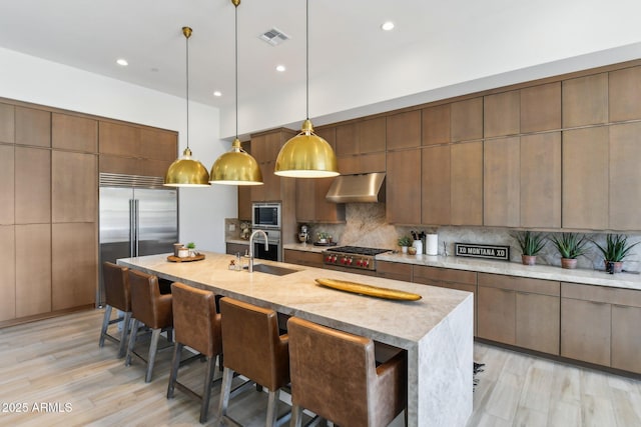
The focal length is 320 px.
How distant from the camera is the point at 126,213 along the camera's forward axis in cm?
480

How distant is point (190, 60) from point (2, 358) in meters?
3.79

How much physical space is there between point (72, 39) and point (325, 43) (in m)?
2.81

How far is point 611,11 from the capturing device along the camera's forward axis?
2545mm

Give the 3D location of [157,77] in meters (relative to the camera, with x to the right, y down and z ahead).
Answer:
(-2.34, -1.96, 4.54)

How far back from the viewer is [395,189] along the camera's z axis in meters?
4.25

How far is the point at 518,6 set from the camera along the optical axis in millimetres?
2861

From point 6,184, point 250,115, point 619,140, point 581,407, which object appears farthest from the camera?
point 250,115

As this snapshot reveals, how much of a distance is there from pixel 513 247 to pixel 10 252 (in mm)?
6066

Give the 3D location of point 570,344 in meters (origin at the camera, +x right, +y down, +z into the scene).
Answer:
(2.30, 1.21, 2.91)

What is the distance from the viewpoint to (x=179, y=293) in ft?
7.55

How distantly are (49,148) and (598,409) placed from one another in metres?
6.35

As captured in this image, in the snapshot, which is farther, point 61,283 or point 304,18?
point 61,283

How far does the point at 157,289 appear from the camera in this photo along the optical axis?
2.65m

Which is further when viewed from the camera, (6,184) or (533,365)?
(6,184)

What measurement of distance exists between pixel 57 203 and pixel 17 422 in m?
2.96

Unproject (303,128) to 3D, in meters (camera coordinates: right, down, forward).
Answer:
(-0.12, -0.62, 2.30)

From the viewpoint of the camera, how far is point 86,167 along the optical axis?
14.7 feet

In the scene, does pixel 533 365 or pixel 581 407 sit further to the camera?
pixel 533 365

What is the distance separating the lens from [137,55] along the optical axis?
388 cm

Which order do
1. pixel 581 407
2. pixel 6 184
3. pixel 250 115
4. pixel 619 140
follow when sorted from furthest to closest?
pixel 250 115, pixel 6 184, pixel 619 140, pixel 581 407

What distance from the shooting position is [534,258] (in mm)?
3371

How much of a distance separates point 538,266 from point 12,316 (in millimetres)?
6212
